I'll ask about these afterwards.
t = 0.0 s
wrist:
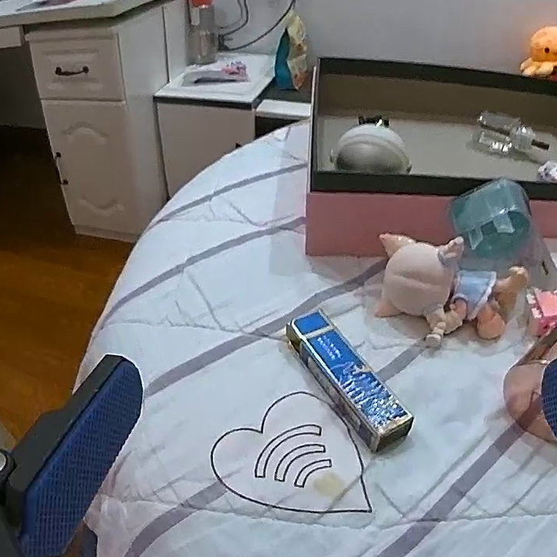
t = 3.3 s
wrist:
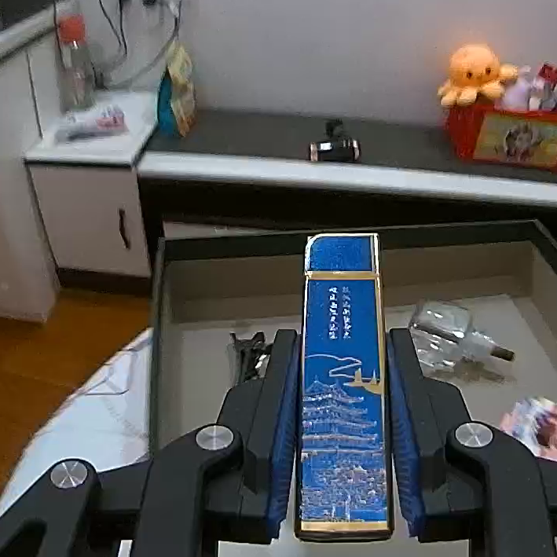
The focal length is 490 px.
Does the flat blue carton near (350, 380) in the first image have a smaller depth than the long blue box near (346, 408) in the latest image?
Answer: No.
